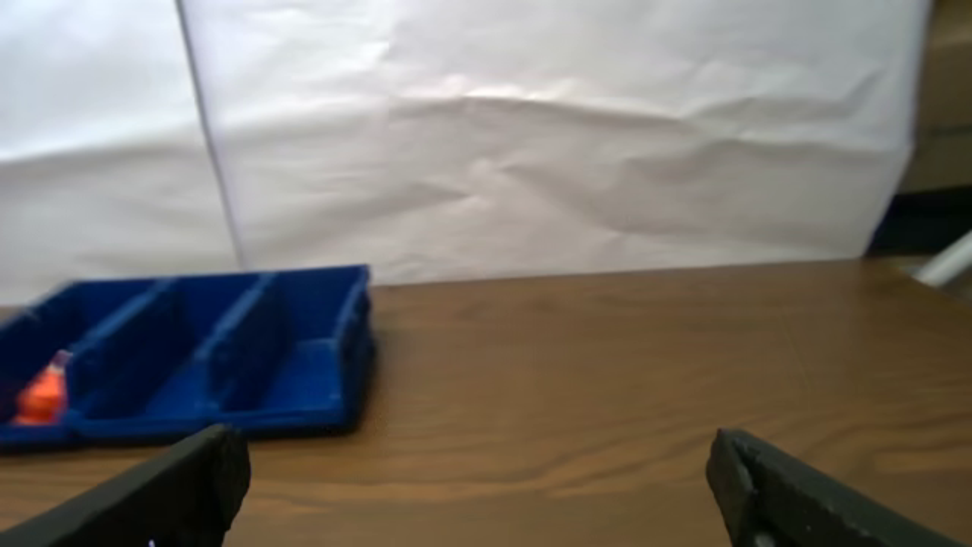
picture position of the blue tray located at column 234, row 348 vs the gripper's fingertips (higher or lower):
higher
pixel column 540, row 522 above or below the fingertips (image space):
below
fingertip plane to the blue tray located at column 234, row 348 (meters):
0.236
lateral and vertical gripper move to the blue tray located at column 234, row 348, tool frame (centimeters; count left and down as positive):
19.8, 15.7
